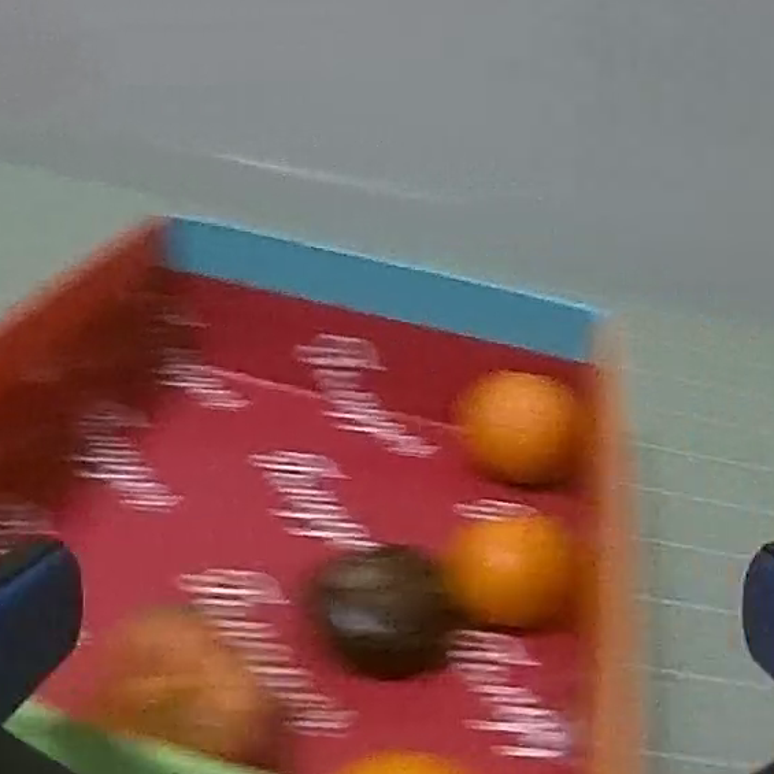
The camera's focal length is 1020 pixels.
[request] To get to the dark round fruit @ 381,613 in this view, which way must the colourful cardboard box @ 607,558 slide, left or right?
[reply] left
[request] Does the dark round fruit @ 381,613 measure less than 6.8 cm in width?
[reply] yes
